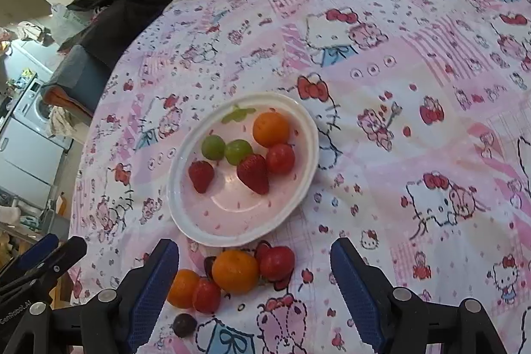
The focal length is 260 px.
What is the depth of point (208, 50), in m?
0.478
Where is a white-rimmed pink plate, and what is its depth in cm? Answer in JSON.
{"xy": [183, 214], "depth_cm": 30.5}
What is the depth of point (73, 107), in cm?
52.3
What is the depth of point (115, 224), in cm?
38.4
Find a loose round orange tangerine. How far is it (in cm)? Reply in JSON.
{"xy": [235, 271], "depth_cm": 22.4}
